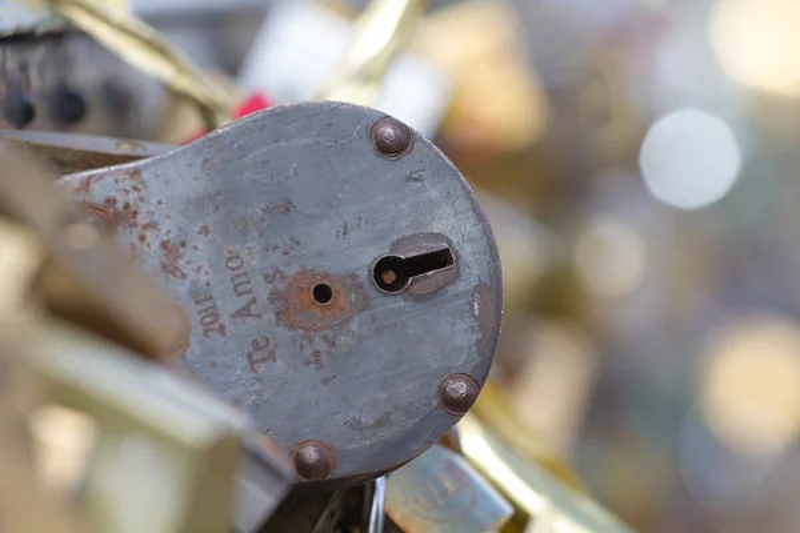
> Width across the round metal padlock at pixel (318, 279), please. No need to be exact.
Around 7 centimeters
